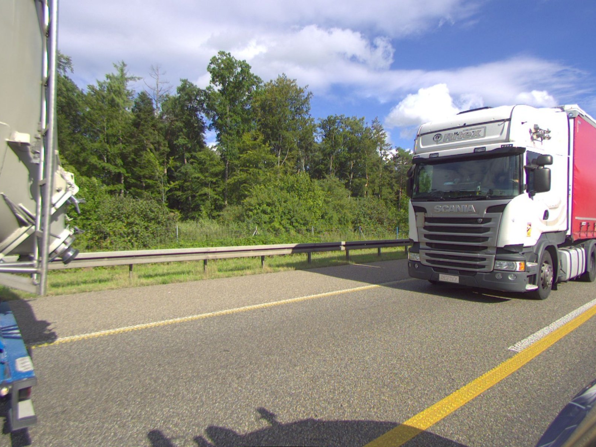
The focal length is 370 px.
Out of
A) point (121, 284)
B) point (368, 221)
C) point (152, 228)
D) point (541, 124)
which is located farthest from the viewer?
point (368, 221)

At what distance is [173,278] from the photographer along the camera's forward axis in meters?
8.93

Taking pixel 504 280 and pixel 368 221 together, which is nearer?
pixel 504 280

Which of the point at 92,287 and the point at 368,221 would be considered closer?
the point at 92,287

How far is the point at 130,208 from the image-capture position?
15823 millimetres

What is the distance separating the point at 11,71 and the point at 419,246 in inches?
295

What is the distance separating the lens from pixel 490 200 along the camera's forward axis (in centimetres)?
696

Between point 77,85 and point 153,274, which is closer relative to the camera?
point 77,85

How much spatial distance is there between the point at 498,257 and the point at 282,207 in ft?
52.6

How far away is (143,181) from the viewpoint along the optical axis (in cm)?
5677

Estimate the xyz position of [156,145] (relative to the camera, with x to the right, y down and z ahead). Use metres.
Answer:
(-22.87, -12.15, 58.68)

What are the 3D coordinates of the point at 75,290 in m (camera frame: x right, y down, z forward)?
(-4.62, 1.33, 7.49)

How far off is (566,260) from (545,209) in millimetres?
2047

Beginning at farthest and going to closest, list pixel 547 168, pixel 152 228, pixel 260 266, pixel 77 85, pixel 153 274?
pixel 152 228
pixel 260 266
pixel 153 274
pixel 547 168
pixel 77 85

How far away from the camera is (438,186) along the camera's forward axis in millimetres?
9144

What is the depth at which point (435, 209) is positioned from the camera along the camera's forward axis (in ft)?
25.5

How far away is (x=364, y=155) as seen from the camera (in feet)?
243

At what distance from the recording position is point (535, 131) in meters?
7.02

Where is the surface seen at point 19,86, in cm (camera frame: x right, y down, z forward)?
(-162, -76, 208)

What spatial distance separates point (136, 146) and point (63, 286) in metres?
54.4

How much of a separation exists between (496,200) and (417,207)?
160cm

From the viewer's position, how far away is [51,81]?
7.61 ft

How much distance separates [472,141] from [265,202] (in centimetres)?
1773
